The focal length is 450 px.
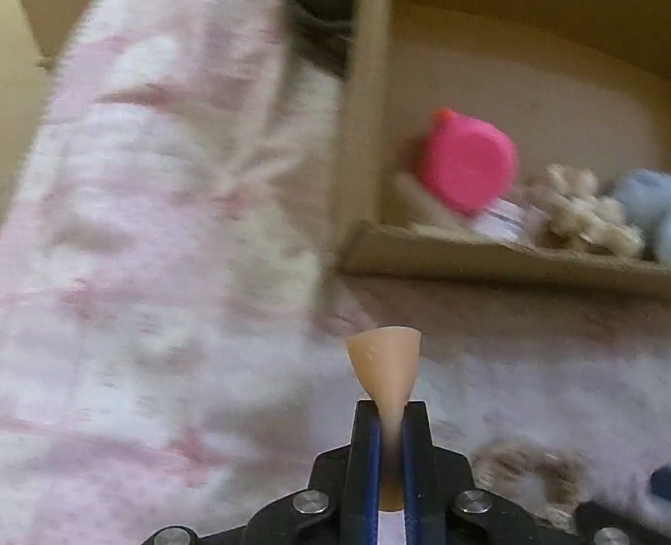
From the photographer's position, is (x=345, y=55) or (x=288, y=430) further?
(x=345, y=55)

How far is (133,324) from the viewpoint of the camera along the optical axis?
179mm

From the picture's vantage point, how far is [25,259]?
0.216 m

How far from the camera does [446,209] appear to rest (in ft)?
0.687

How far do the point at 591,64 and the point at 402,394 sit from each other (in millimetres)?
273

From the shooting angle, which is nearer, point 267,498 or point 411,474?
point 411,474

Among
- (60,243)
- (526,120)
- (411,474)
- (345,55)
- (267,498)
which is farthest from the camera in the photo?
(345,55)

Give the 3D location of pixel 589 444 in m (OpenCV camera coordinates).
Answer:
(0.118, 0.081, 0.176)

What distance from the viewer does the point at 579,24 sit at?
23.2 cm

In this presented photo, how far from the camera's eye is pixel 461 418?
176 mm

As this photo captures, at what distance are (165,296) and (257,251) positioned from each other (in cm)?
4.7

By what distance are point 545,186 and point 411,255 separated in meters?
0.123

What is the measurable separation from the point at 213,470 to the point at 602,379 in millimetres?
183

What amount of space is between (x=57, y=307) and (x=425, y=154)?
191mm

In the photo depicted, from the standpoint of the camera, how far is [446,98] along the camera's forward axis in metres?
0.237

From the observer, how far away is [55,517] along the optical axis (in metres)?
0.138

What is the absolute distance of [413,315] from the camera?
19.8 cm

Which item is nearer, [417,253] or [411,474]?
[411,474]

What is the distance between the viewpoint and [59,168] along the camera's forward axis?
9.33 inches

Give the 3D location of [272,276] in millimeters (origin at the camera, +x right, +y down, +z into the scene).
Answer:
(-28, 2, 196)

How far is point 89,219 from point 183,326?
83mm

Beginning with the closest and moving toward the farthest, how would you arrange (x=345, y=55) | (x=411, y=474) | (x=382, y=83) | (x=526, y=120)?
(x=411, y=474), (x=382, y=83), (x=526, y=120), (x=345, y=55)

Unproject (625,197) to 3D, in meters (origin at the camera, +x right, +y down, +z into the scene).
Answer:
(0.165, -0.046, 0.217)
